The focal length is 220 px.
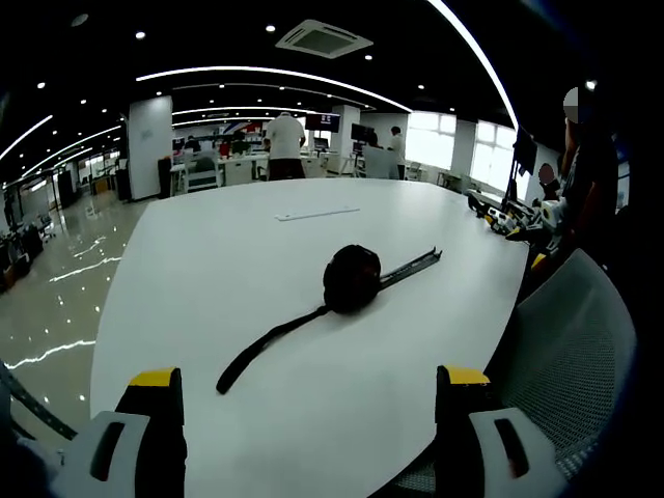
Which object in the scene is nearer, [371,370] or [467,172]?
[371,370]

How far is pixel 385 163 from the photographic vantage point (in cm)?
169.5

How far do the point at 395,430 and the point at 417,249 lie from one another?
1.321ft

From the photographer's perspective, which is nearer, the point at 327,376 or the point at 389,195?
the point at 327,376

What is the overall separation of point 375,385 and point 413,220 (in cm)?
56.6

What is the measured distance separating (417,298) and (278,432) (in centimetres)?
27.9

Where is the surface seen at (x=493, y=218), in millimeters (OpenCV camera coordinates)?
(712, -172, 689)

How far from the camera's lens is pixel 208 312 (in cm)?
27.7

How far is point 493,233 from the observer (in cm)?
64.0

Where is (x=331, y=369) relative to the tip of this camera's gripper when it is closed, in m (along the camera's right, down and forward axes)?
(0.008, 0.062, 0.104)

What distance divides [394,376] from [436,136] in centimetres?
681.9

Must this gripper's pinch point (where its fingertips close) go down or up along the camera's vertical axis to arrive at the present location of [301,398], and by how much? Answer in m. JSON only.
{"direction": "down", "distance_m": 0.080}

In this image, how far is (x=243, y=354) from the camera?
0.719 feet

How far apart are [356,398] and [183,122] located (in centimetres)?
752.2

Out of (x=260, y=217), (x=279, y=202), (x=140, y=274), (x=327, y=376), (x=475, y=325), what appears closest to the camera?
(x=327, y=376)

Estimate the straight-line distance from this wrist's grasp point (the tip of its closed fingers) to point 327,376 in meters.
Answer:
0.12

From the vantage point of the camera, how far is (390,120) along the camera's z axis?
5.77 meters

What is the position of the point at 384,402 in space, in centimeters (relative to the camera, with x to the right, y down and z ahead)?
(6.5, 14.5, 18.5)

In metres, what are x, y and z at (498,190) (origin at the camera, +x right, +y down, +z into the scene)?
(4.280, -1.680, 3.805)

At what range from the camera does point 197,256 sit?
40.2cm

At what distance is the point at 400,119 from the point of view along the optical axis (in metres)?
5.50

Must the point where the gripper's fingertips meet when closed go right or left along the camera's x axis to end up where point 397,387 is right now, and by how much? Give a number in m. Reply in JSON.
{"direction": "right", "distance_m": 0.080}

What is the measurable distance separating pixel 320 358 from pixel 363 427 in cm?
9.5

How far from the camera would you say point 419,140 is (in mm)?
5477

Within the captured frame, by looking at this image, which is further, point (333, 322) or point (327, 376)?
point (333, 322)

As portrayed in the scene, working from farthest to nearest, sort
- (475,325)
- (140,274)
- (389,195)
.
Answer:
(389,195)
(140,274)
(475,325)

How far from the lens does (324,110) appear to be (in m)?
6.02
